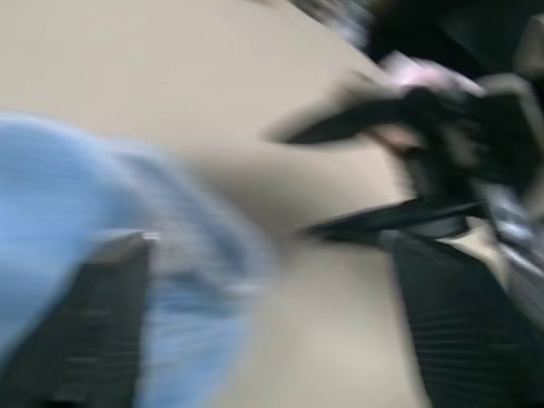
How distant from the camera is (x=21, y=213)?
0.159 metres

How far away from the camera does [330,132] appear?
0.233 metres

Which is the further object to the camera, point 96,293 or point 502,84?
point 502,84

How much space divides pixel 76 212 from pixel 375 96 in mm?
146

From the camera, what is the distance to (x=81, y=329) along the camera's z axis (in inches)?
2.52

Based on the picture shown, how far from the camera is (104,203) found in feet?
0.588

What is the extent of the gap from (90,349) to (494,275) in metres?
0.060

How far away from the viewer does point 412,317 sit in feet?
0.325

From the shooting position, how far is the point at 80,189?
6.90 inches

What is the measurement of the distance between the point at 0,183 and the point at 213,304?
93mm

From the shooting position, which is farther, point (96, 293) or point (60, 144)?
point (60, 144)

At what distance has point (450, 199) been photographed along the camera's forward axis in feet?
0.744

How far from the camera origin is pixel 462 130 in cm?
22.9

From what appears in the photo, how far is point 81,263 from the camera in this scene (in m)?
0.077

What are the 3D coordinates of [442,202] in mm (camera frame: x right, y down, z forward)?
(75, -1, 227)

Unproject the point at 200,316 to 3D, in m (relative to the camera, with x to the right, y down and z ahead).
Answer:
(-0.028, 0.044, 0.194)

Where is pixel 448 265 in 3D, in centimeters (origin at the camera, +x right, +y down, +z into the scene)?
(2.9, 1.0, 8.4)

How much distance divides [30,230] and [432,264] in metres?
0.127

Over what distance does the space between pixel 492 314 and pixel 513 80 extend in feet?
0.605
